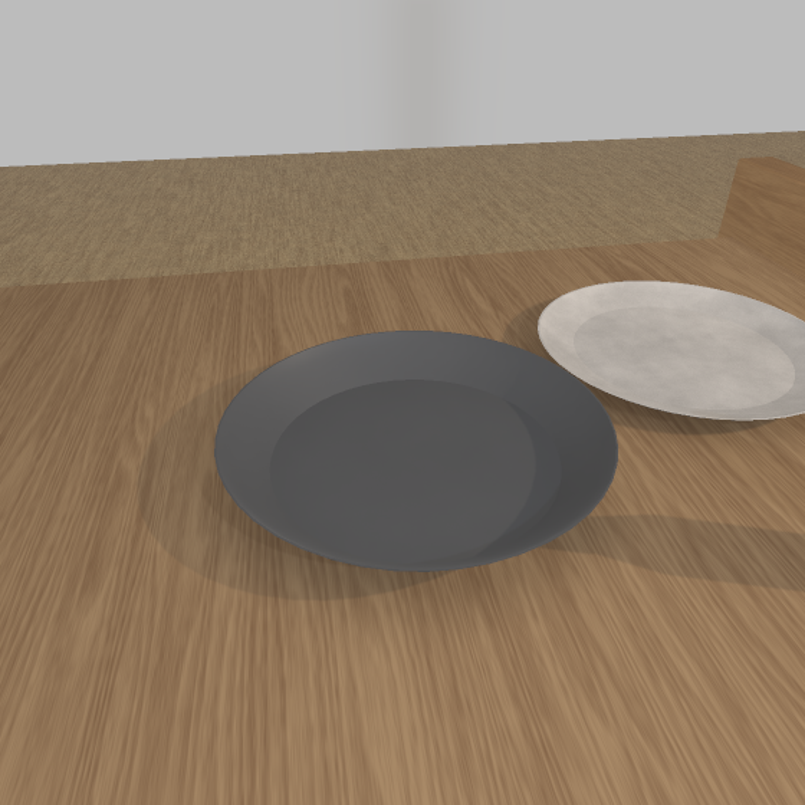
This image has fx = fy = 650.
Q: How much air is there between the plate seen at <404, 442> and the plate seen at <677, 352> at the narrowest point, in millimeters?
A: 23
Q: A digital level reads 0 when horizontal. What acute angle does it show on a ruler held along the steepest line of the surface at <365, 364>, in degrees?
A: 42
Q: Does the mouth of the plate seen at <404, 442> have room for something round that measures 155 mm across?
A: yes
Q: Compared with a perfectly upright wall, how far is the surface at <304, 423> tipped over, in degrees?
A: 89
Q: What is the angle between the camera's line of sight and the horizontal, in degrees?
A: 34
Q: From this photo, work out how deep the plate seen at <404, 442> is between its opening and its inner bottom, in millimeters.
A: 30
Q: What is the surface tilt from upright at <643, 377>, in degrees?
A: 90
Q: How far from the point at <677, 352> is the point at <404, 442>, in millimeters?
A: 276
